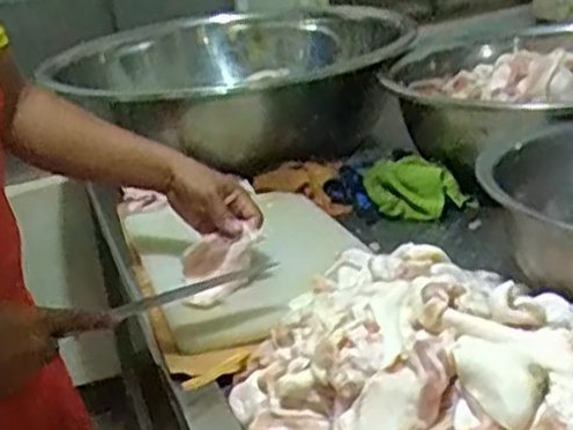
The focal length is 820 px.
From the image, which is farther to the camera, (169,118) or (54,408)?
(169,118)

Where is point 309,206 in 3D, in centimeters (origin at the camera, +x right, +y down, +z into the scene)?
(3.2, -1.3, 117.9)

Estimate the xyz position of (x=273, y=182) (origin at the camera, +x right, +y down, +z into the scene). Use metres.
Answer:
(-0.021, -0.051, 1.263)

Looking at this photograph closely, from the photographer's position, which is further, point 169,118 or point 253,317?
point 169,118

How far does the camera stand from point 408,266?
0.917 m

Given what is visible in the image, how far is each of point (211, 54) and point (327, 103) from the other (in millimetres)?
312

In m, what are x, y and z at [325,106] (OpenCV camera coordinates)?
(0.063, -0.177, 1.338)

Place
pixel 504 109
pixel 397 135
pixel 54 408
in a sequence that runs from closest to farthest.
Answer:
pixel 54 408 < pixel 504 109 < pixel 397 135

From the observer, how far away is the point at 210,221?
101.0 cm

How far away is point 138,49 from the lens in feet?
4.502

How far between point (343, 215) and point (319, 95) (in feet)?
0.715

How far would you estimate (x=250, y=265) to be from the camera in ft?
3.228

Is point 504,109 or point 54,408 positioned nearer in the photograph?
point 54,408

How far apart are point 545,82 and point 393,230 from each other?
0.951ft

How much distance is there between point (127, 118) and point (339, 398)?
0.587m

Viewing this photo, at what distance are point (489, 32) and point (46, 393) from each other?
97.2 cm

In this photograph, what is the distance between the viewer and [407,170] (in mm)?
1171

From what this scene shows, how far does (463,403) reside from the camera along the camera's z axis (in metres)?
0.645

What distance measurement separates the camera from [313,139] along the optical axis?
137.7 cm

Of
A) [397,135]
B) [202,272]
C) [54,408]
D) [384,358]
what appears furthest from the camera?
[397,135]

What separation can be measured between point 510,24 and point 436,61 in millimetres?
196

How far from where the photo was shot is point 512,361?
2.166 ft

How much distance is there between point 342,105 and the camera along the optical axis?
135.3 centimetres
